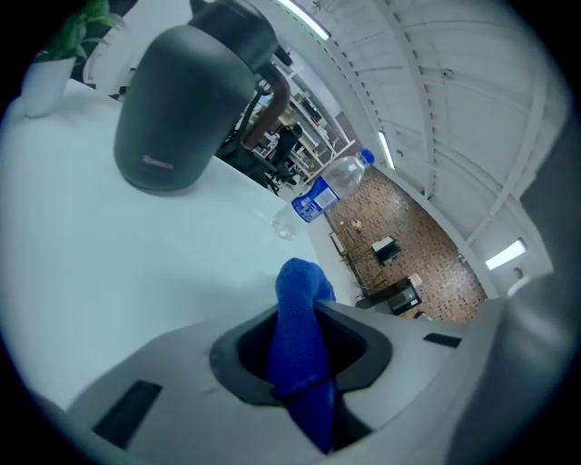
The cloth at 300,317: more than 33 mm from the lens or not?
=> Yes.
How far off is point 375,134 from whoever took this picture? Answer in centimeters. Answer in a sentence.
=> The distance from the camera to point 375,134 is 306.4 cm.
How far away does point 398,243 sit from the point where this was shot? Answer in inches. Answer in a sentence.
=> Seen from the camera, point 398,243 lies at a depth of 116.1 in.
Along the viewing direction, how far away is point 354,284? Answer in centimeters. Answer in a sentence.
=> The range from the camera to point 354,284 is 297.1 cm.
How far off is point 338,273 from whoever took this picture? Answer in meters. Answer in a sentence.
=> The camera sees point 338,273 at a depth of 2.697 m.
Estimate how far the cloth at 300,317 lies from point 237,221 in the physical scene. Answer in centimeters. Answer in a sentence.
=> The estimated distance from the cloth at 300,317 to point 237,221 is 19.0 cm.
